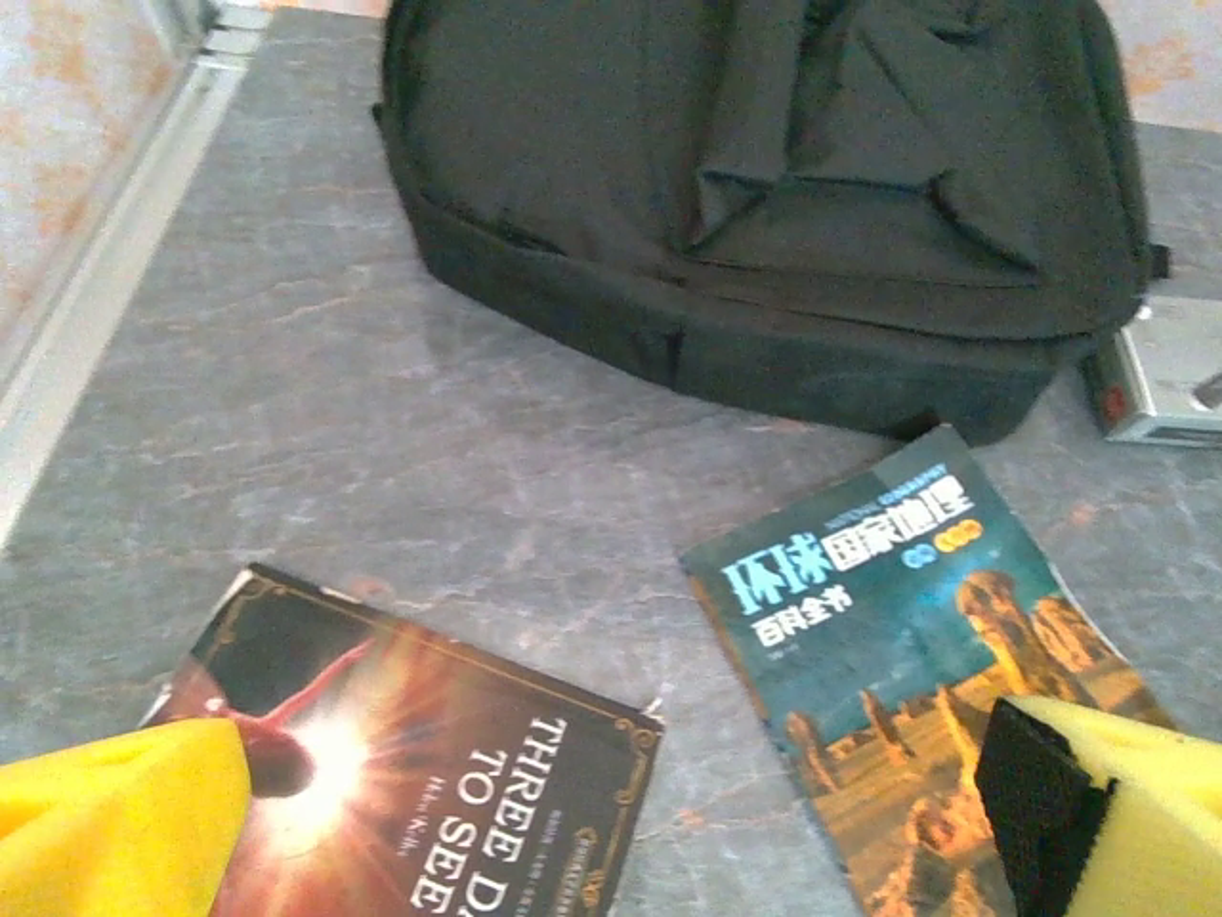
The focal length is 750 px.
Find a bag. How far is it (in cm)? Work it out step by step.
Location: (860, 214)
Edges: (411, 221), (1146, 221)
Span in the image = 1146 - 411 = 735 px
True span ~ 36.9 cm
Distance = focal length * true span / span in the image = 750 * 36.9 / 735 = 37.7 cm
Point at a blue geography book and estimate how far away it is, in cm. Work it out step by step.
Location: (892, 602)
Edges: (790, 765), (1079, 609)
Span in the image = sqrt((1079 - 790)**2 + (765 - 609)**2) = 328 px
True span ~ 15.8 cm
Distance = focal length * true span / span in the image = 750 * 15.8 / 328 = 36.1 cm
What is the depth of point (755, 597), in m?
0.37
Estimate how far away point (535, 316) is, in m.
0.41
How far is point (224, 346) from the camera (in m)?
0.42
